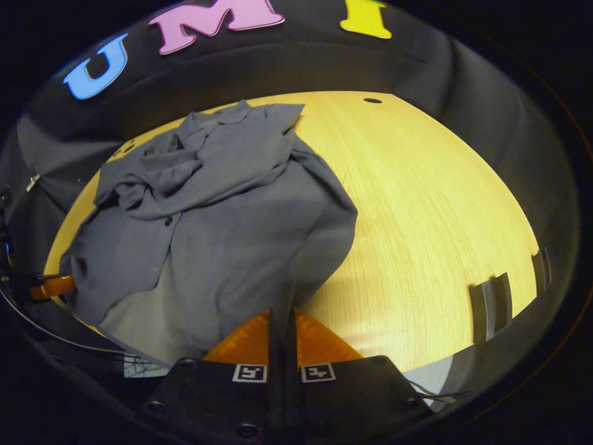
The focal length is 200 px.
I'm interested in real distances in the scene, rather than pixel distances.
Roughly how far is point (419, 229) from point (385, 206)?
0.049 metres

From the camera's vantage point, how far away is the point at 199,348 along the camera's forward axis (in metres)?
0.117

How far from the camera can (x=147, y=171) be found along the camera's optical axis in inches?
8.08

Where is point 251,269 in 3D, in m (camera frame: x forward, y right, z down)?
(0.165, -0.039, 0.047)

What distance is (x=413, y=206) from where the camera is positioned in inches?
7.88

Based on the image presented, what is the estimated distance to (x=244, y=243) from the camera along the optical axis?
183mm

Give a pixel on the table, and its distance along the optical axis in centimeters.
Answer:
(424,216), 19.0 centimeters

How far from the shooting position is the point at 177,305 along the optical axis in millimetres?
144

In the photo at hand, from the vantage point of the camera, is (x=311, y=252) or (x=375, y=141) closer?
(x=311, y=252)

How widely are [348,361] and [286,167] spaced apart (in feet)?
0.808

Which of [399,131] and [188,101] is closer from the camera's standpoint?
[399,131]

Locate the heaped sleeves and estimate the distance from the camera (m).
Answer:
(189,170), 0.241 m

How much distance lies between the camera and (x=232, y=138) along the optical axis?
0.342 meters

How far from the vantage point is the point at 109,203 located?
25.0cm

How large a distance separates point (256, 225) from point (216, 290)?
8.1 cm

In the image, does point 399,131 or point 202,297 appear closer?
point 202,297

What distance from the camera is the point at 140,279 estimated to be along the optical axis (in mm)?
165

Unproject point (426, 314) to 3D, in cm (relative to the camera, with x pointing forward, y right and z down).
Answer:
(12.7, 11.6, 8.8)

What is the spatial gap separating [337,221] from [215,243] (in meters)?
0.126
